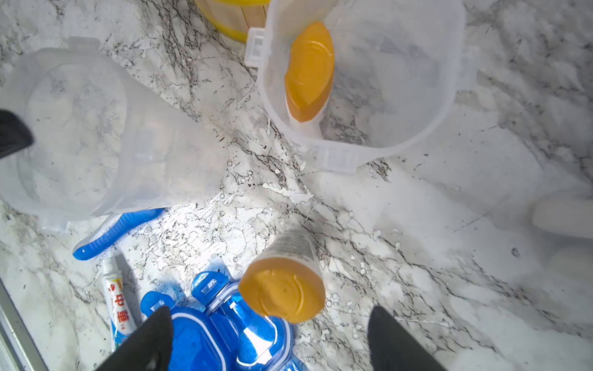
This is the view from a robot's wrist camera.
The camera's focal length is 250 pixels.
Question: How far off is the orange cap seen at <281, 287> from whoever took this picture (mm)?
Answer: About 118 millimetres

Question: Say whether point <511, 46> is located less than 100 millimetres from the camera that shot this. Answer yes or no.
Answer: No

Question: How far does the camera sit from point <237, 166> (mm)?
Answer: About 244 millimetres

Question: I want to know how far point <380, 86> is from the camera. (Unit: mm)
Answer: About 241 millimetres

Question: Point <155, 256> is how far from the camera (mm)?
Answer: About 245 millimetres

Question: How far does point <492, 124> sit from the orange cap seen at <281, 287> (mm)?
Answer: About 229 millimetres

